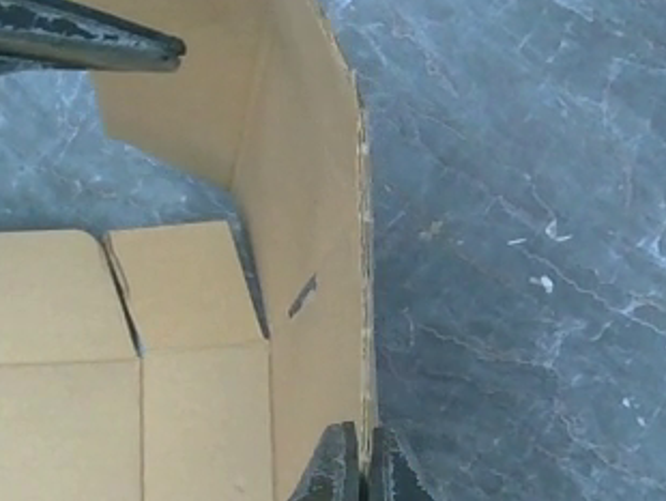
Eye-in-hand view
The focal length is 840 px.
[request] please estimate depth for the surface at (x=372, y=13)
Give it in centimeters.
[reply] Roughly 40.2 centimeters.
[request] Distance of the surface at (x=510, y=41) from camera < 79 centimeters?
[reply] yes
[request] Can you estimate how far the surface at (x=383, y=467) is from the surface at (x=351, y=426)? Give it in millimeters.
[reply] That's roughly 23 millimeters.
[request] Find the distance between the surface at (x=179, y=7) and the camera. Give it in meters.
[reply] Around 0.240 meters.
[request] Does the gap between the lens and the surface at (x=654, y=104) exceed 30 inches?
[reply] no
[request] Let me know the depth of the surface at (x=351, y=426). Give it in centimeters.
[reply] About 14.2 centimeters from the camera.
